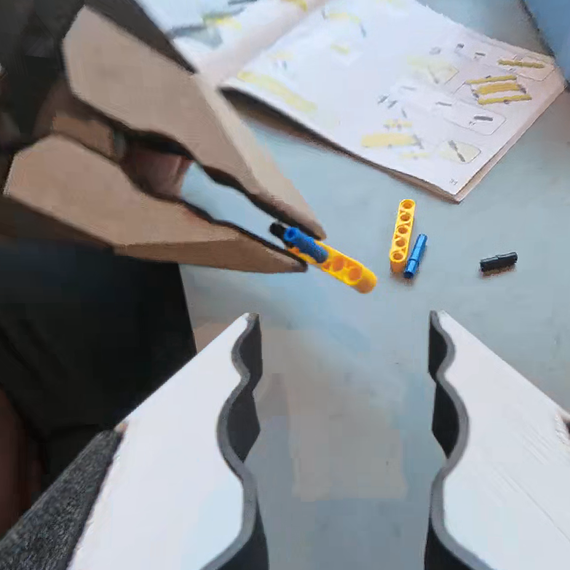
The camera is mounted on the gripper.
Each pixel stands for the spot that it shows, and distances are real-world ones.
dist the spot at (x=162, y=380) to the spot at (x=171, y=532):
312mm
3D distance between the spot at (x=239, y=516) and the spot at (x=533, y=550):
43mm
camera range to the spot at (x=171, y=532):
70mm
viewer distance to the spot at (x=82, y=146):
180mm
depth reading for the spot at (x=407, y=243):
230mm
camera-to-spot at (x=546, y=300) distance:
203mm
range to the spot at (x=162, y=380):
372mm
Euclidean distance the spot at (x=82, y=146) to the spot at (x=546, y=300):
185mm
